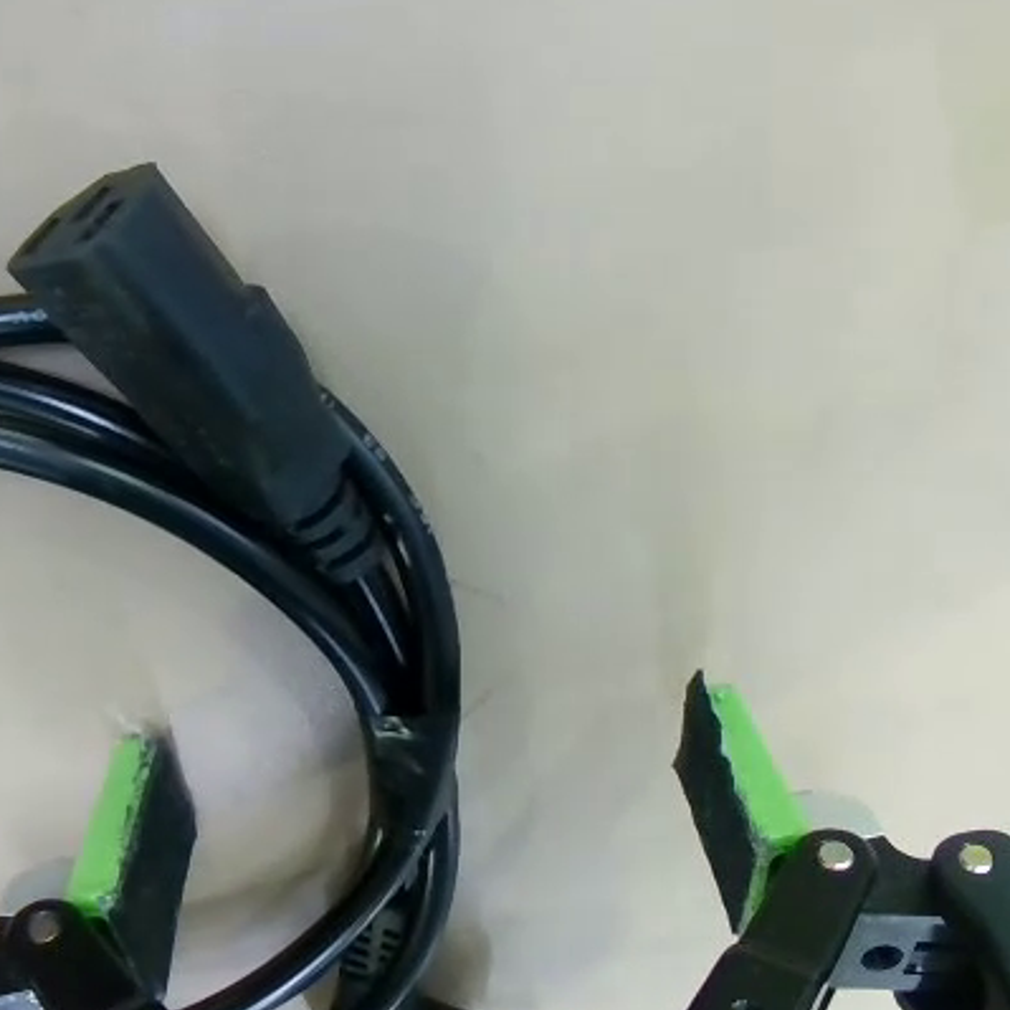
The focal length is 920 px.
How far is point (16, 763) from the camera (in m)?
0.140
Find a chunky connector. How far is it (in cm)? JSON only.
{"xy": [183, 350], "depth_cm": 9.4}
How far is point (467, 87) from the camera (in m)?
0.117
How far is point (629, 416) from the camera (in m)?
0.138
